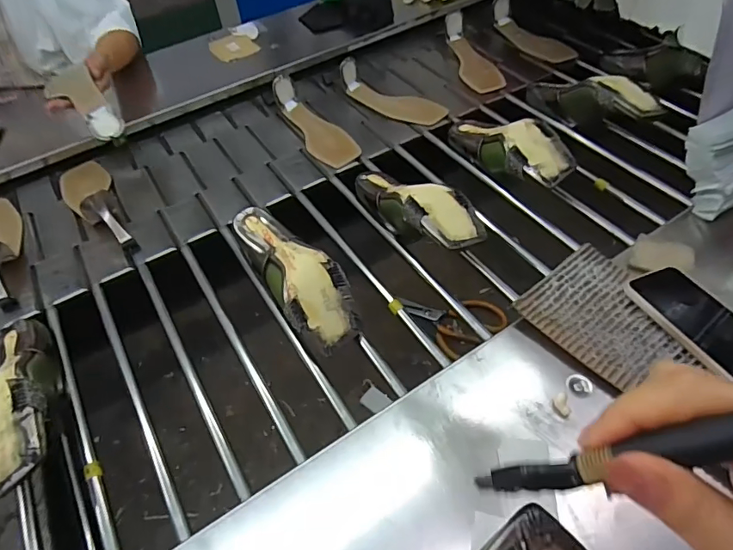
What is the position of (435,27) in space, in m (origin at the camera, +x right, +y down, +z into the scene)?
(0.146, -0.520, 1.014)

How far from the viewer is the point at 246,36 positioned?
1.002 meters

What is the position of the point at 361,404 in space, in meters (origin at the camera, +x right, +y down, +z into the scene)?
(-0.007, 0.197, 0.734)

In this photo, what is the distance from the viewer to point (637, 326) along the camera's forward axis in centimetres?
50.5

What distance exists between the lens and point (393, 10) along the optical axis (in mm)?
1051

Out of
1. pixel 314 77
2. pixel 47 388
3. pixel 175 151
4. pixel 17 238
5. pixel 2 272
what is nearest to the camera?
pixel 47 388

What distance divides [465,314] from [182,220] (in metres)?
0.445

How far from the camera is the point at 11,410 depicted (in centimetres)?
47.1

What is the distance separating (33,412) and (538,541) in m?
0.482

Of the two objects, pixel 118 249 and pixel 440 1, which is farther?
pixel 440 1

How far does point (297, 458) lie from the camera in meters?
0.498

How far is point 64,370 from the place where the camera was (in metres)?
0.582

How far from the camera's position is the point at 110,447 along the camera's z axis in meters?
0.703

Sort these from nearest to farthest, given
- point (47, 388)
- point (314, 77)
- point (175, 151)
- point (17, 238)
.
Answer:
point (47, 388) → point (17, 238) → point (175, 151) → point (314, 77)

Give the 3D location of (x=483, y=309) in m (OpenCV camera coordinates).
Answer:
(0.188, 0.056, 0.771)

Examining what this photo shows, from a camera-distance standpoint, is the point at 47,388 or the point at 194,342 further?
the point at 194,342

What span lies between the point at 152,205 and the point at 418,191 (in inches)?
16.81

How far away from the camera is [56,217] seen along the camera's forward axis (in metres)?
0.765

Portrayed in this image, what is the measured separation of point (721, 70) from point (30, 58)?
1.119 metres

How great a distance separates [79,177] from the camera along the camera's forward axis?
81.0cm

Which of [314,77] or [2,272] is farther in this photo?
[314,77]

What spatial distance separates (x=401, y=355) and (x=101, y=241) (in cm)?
48.8

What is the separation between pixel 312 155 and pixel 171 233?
259mm
